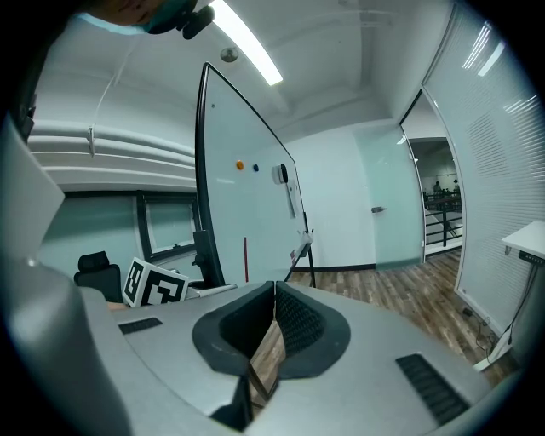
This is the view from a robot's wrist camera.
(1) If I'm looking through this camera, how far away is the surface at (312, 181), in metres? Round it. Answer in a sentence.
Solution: In camera coordinates, the surface at (312, 181) has a depth of 2.21m.
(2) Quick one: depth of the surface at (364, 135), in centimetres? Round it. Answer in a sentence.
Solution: Along the camera's viewing axis, the surface at (364, 135) is 170cm out.
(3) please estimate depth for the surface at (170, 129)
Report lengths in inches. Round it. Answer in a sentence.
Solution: The surface at (170, 129) is at a depth of 54in.
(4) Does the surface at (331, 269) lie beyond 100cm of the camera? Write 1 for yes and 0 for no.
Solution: 1
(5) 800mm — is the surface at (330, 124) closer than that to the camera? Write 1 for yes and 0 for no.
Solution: 0
